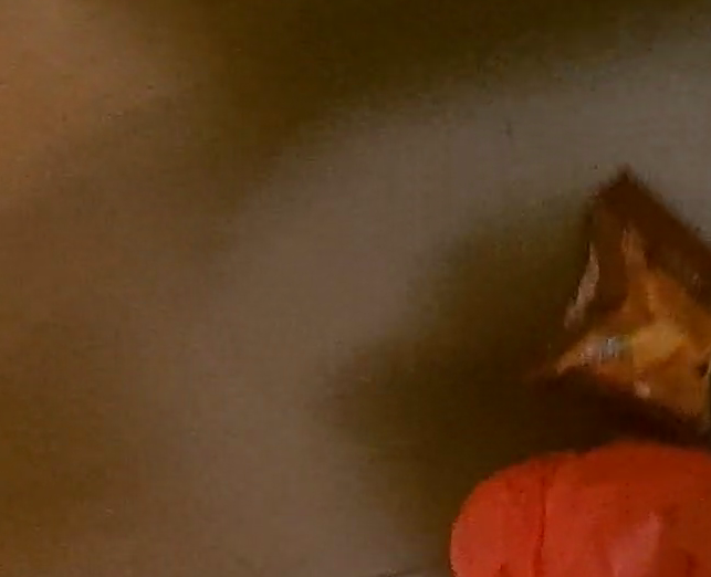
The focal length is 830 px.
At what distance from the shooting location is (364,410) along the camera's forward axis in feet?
0.758

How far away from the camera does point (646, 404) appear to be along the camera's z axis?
0.690 ft

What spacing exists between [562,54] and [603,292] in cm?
6.7

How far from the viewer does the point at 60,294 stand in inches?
9.77

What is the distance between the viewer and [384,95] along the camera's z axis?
226 millimetres

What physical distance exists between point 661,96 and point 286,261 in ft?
0.368

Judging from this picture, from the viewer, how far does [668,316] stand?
192mm

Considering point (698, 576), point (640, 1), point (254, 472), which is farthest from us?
point (254, 472)

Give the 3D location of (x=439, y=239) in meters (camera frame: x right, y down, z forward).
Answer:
(0.022, -0.013, 0.225)

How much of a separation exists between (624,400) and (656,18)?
0.107 meters

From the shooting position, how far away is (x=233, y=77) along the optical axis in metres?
0.234

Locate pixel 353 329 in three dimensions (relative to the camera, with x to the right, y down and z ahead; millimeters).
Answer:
(-1, 11, 230)

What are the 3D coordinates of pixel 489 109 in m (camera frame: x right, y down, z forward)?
(0.034, -0.049, 0.220)

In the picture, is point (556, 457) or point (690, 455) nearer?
point (690, 455)

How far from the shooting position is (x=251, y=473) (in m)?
0.239

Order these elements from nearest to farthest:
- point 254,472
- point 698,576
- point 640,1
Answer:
point 698,576 < point 640,1 < point 254,472

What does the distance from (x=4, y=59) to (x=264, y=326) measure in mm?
128

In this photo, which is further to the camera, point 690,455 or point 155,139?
point 155,139

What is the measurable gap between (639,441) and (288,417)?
0.327 ft

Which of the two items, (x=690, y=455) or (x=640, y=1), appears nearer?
(x=690, y=455)

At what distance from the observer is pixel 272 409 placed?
0.236 metres

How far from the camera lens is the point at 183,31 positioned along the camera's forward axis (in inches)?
9.30

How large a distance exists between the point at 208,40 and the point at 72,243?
72 mm
